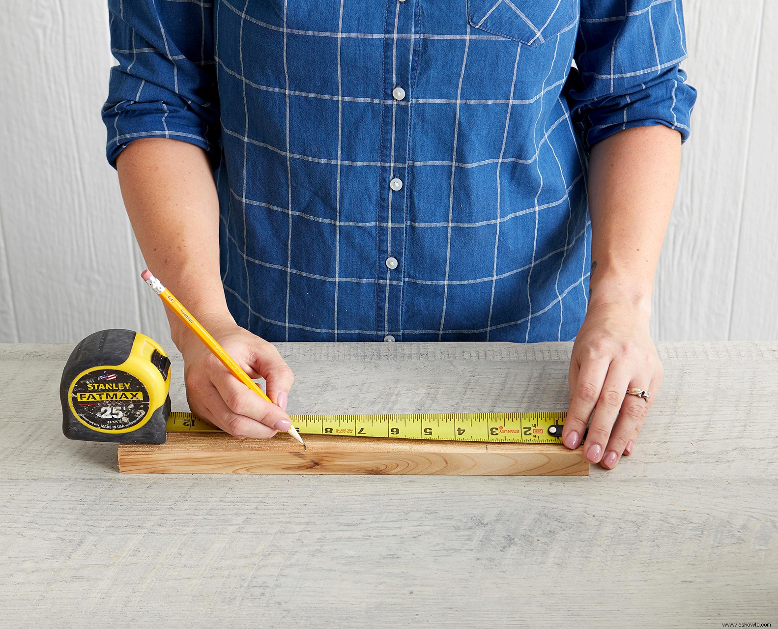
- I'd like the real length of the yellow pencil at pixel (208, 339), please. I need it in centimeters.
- Best guess, 18.0 centimetres.
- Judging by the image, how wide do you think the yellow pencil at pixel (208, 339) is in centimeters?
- Probably around 0.8 centimetres.
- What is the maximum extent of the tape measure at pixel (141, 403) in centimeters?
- 38.6 centimetres, roughly.
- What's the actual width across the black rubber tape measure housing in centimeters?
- About 8.4 centimetres, judging by the image.
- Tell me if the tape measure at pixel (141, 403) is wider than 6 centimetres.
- yes
